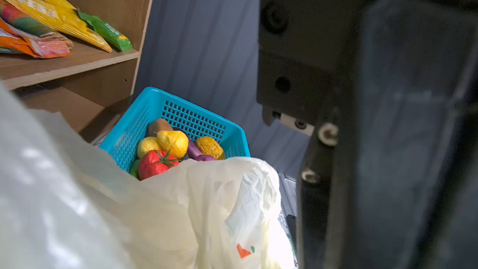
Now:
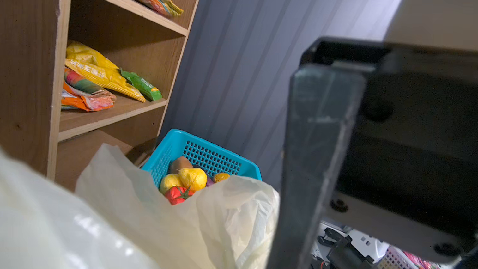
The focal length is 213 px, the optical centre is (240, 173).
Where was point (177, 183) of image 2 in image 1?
[155, 147]
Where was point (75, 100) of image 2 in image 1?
[16, 41]
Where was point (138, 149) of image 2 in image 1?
[111, 110]
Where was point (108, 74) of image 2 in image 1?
[61, 14]
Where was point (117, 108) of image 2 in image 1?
[76, 57]
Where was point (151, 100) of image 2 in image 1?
[119, 51]
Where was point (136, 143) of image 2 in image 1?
[107, 102]
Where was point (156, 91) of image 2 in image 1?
[124, 40]
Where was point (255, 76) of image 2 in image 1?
[239, 27]
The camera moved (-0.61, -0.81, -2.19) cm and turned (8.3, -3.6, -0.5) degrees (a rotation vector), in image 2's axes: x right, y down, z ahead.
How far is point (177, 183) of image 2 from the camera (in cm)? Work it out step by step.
Match in image 1: (155, 147)
Lens distortion: small
With the camera's turn undone = (155, 147) rotated by (-8.3, 3.6, 0.5) degrees = (171, 178)
Disparity in x = 171 - 177 = -6 px, too small to triangulate
Depth: about 46.9 cm
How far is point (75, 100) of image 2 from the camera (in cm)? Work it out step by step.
Match in image 1: (16, 41)
Lens distortion: small, but non-square pixels can throw off triangulation
Depth: about 28.3 cm
